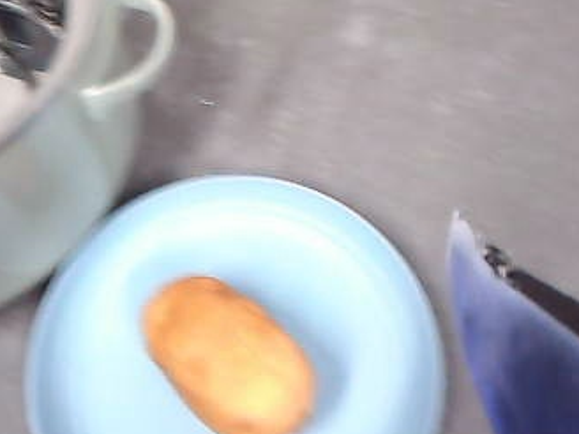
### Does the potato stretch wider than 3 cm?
yes

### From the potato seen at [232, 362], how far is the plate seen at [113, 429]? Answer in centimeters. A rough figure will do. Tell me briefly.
Looks like 8 cm.

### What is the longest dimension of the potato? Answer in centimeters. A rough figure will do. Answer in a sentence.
It's 9 cm long.

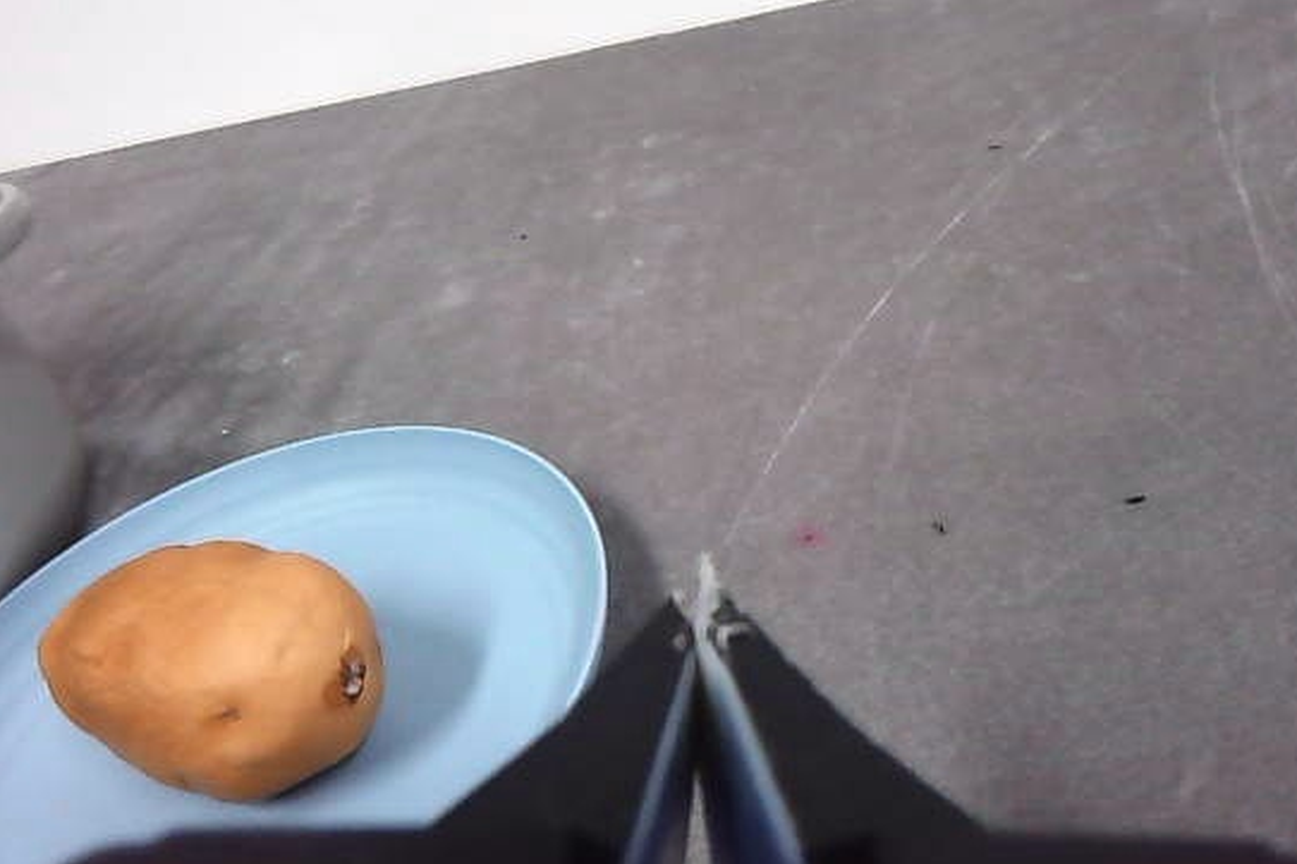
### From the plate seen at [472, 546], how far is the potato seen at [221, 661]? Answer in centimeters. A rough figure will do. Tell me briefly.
Looks like 10 cm.

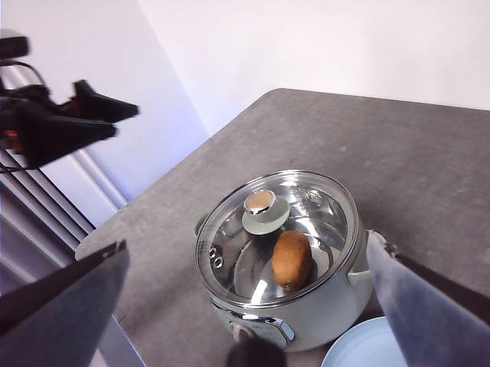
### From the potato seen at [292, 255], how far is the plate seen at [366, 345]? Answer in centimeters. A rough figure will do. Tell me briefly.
Looks like 15 cm.

